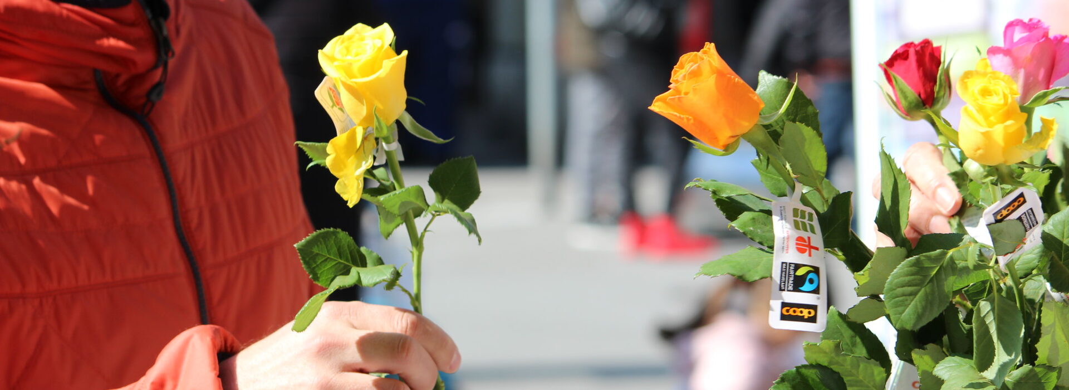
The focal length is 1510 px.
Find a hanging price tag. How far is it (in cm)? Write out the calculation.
Location: (798, 267)
Endpoints: (794, 184), (800, 329)
Size in pixels = sqrt((800 - 794)^2 + (329 - 184)^2) = 145 px
Physical size: about 7.5 cm
Distance from the camera = focal length * physical size / size in pixels = 1510 * 7.5 / 145 = 78.1 cm
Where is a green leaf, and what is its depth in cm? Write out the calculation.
Location: (893, 201)
Endpoints: (886, 152), (897, 246)
Size in pixels = sqrt((897 - 886)^2 + (246 - 152)^2) = 95 px
Physical size: about 5.0 cm
Distance from the camera = focal length * physical size / size in pixels = 1510 * 5.0 / 95 = 79.5 cm
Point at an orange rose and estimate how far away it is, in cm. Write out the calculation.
Location: (709, 100)
Endpoints: (671, 71), (749, 128)
Size in pixels = sqrt((749 - 671)^2 + (128 - 71)^2) = 97 px
Physical size: about 4.8 cm
Distance from the camera = focal length * physical size / size in pixels = 1510 * 4.8 / 97 = 74.7 cm
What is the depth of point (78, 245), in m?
0.938
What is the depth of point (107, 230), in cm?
96.1
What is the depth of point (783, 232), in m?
0.769
